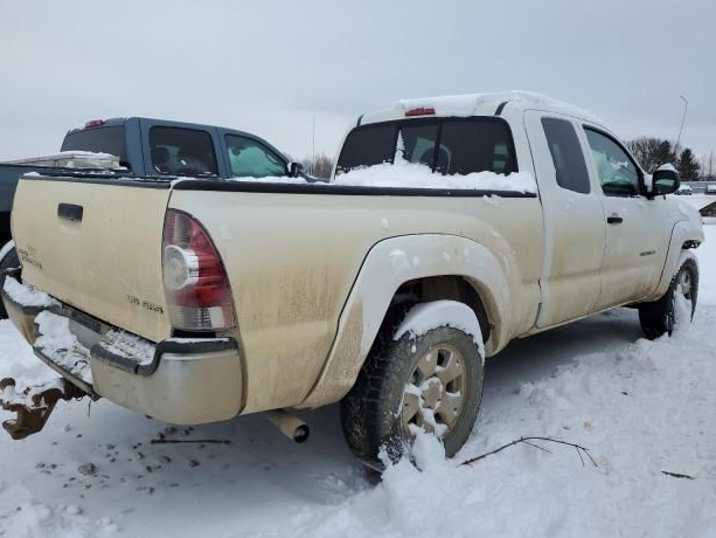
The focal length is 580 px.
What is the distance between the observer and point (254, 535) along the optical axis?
2.31 meters

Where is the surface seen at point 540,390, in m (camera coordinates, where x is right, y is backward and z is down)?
(1.19, -3.76, 0.79)

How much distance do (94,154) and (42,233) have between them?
120 inches

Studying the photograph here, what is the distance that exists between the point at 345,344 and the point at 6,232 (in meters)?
4.32

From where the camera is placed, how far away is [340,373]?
239 cm

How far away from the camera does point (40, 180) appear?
2.89 m

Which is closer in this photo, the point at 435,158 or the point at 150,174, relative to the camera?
the point at 435,158

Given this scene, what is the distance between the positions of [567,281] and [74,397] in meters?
2.84

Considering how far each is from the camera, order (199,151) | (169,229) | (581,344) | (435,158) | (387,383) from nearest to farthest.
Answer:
(169,229), (387,383), (435,158), (581,344), (199,151)

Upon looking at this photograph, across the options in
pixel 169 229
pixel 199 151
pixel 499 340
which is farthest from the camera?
pixel 199 151

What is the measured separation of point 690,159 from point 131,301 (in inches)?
2630

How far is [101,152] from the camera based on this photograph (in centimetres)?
605

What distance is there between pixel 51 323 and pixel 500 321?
7.32 ft

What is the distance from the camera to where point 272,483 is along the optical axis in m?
2.78

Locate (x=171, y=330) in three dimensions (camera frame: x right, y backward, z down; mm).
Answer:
(-657, -2043, 216)

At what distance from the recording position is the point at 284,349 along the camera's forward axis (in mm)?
2170

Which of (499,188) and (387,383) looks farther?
(499,188)

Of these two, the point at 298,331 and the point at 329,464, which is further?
the point at 329,464

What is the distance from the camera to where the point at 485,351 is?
10.6ft

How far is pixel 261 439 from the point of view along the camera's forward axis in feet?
10.6

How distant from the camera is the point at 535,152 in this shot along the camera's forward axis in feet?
11.6

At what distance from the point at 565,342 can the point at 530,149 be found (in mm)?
2263

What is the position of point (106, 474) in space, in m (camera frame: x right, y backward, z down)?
(-1.20, -2.78, 0.98)
